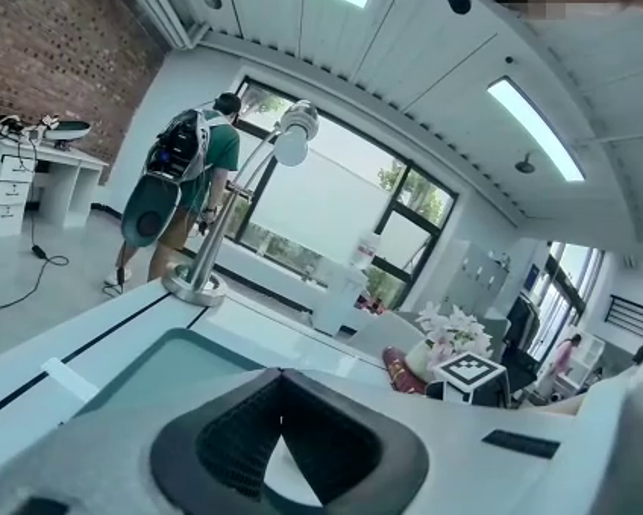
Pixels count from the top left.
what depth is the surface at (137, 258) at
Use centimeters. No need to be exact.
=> 191 cm
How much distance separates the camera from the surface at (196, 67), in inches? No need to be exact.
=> 89 in
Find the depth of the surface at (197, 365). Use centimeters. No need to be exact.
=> 27 cm
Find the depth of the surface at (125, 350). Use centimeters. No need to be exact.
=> 21 cm
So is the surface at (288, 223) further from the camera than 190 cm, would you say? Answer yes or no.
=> yes
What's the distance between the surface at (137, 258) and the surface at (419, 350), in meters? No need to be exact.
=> 2.55 m
